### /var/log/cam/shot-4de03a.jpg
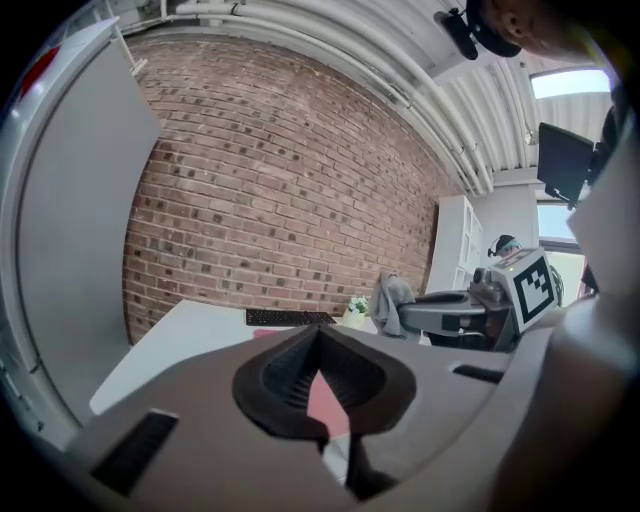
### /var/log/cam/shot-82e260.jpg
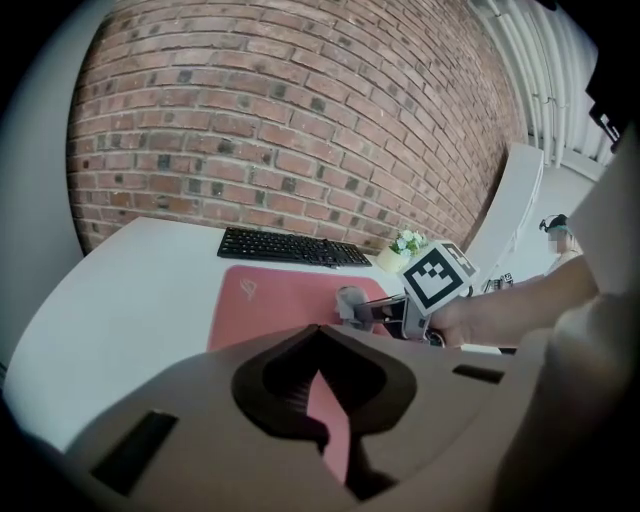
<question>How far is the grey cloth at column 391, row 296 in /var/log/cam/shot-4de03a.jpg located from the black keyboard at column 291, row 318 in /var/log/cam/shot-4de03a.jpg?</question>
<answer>0.602 meters</answer>
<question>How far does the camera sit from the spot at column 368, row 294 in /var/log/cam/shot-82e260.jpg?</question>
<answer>0.367 meters</answer>
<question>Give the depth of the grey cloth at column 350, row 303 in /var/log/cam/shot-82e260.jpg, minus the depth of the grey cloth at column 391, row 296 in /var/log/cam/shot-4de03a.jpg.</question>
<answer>0.100 meters</answer>
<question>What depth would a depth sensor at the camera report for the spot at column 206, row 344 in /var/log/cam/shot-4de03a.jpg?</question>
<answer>0.356 meters</answer>
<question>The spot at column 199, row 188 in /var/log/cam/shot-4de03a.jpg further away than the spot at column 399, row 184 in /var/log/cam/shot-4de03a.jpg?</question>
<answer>No</answer>
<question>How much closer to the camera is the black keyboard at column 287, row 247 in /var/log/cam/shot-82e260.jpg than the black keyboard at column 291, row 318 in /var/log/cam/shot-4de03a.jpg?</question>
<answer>0.283 meters</answer>
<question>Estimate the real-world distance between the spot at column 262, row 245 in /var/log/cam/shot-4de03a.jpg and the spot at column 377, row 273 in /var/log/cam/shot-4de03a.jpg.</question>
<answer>0.783 meters</answer>
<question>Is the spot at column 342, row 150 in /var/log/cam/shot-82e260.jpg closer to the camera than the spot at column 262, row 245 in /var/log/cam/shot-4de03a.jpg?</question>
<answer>Yes</answer>
